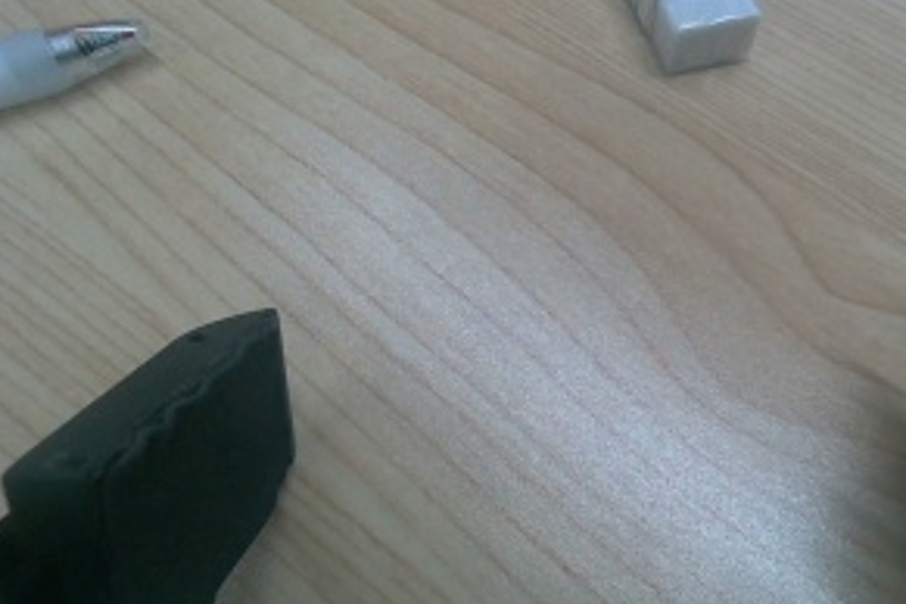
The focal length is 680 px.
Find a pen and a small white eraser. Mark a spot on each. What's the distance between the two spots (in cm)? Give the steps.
Pen: at (20, 70), depth ≈ 12.2 cm
Small white eraser: at (698, 14), depth ≈ 12.4 cm
Offset across the image ≈ 12.4 cm
Depth offset = 12.4 − 12.2 = 0.2 cm
Total distance = √(offset across the image² + depth offset²) = √(12.4² + 0.2²) = 12.4 cm
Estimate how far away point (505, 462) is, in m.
0.10
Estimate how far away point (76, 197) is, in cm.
11.9
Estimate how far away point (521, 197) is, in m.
0.12
